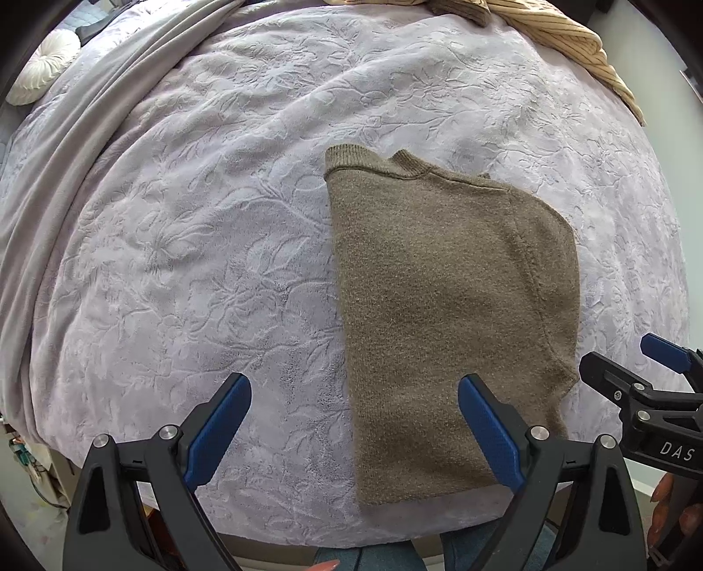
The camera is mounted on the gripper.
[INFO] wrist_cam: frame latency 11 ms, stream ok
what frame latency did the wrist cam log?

The logged frame latency was 11 ms.

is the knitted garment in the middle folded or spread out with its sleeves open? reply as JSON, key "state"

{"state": "folded"}

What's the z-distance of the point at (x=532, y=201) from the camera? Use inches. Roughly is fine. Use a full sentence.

The depth at the point at (x=532, y=201) is 8 in.

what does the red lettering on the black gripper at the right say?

The lettering is white, not red, and it says DAS.

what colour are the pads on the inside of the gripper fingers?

The pads are blue.

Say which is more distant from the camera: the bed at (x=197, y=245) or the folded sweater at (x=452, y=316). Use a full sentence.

Ranking the bed at (x=197, y=245) and the folded sweater at (x=452, y=316) by depth, the farther comes out as the bed.

